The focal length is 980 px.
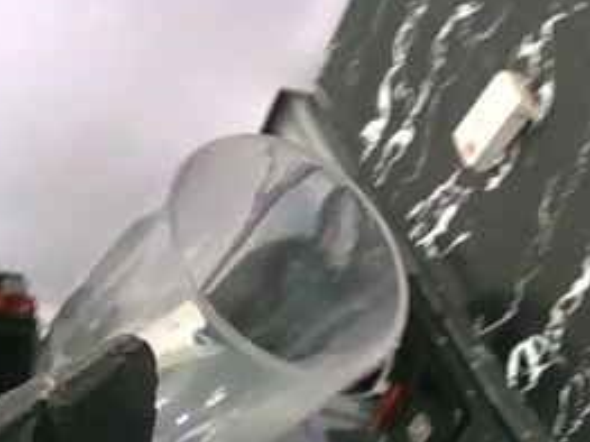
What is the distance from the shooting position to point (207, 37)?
32.53 inches

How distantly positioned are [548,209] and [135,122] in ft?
1.40

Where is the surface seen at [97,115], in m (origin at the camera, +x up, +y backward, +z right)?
(0.087, -0.845, -0.159)

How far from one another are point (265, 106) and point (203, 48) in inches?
3.19

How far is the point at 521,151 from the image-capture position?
1.871 feet

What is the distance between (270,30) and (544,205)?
366 millimetres

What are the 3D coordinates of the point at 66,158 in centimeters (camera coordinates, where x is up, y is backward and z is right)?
(5.2, -85.9, -18.8)

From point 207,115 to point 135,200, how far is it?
10.3 centimetres

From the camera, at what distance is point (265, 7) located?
822 millimetres

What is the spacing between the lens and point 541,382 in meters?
0.52

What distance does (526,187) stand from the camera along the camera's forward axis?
0.56 meters

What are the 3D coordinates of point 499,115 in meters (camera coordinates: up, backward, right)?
(0.063, -0.570, 0.122)

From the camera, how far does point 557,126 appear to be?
1.781 ft

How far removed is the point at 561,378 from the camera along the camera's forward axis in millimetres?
509

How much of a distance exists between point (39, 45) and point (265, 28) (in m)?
0.18

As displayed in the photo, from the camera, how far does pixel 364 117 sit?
74.7 centimetres

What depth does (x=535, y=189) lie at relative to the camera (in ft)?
1.82
